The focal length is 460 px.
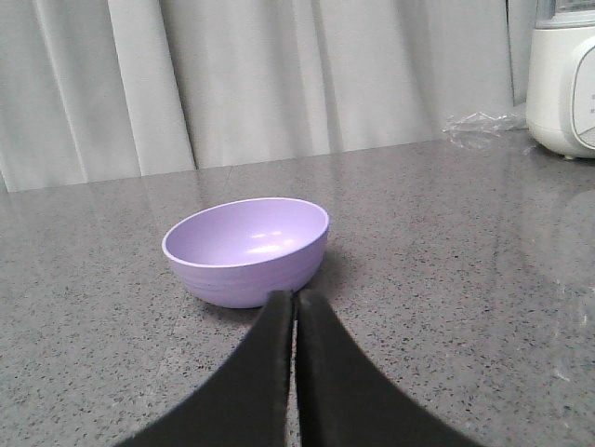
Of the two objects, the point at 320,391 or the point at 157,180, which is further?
the point at 157,180

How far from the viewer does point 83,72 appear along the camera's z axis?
749 mm

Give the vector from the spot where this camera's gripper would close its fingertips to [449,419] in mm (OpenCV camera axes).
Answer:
(80, 80, 127)

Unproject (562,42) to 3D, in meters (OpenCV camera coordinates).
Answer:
(0.314, -0.199, 0.554)

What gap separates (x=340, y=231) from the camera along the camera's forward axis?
491 millimetres

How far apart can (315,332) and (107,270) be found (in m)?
0.423

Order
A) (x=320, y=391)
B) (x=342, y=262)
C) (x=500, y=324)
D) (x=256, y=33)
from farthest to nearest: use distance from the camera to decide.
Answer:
(x=256, y=33) > (x=342, y=262) > (x=500, y=324) > (x=320, y=391)

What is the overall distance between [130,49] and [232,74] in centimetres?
16.2

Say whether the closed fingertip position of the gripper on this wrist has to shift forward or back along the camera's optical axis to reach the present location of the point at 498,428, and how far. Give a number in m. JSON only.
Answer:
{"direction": "forward", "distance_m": 0.118}

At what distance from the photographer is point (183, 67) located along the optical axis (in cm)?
76.8

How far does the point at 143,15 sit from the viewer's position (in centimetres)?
71.9

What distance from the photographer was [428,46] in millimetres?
781

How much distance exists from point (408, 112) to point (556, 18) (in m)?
0.258

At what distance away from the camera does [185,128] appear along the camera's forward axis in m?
0.783

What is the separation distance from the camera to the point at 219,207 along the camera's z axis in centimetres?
42.5

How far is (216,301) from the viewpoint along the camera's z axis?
0.342 meters

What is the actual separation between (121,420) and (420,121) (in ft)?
2.220

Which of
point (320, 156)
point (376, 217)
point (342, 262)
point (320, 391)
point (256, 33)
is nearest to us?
point (320, 391)

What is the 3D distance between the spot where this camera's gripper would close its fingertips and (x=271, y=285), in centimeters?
20.8

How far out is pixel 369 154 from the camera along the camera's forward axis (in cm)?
77.4

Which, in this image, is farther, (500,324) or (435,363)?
(500,324)

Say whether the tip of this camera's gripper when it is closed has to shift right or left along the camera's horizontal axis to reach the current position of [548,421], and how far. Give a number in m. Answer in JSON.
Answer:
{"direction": "right", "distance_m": 0.128}

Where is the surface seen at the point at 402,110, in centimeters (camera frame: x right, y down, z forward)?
(17.8, -17.0, 79.4)

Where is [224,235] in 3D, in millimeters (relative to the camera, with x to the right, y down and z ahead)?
(-67, 23, 423)

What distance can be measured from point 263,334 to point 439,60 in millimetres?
790

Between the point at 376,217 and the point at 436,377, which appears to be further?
the point at 376,217

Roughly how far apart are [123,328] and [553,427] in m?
0.296
